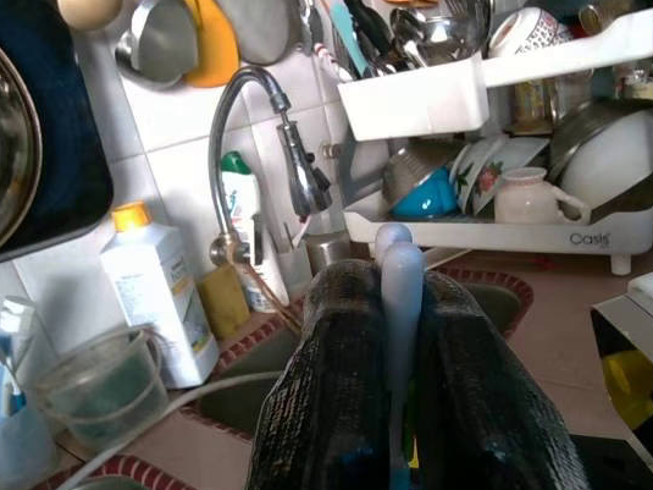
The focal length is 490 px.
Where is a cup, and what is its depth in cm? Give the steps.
Pixel: (526, 201)
Opposite edges: (496, 196), (571, 196)
Span in pixels = 571 − 496 = 75 px
True span ≈ 10.2 cm
Distance from the camera = focal length × true span ÷ span in pixels = 490 × 10.2 ÷ 75 = 66.6 cm
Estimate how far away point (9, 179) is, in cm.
44.4
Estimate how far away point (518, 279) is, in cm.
70.3
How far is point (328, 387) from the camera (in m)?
0.062
